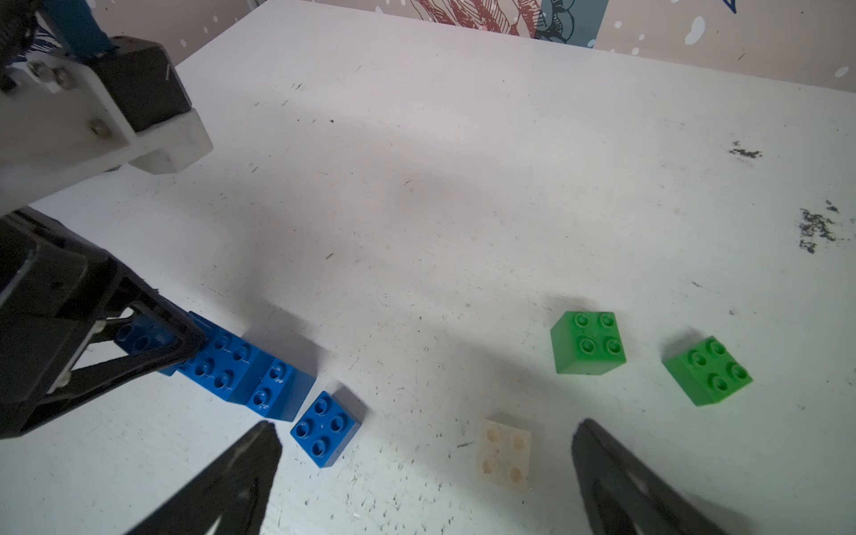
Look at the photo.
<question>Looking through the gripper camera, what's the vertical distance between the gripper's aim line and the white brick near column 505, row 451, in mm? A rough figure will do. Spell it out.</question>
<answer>Down ninety-one millimetres</answer>
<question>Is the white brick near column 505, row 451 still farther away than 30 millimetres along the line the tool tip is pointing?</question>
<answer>Yep</answer>
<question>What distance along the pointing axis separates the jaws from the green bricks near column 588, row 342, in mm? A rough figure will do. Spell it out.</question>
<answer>Ninety-one millimetres</answer>
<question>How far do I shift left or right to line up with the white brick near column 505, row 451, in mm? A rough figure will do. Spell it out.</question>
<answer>Right forty-eight millimetres</answer>
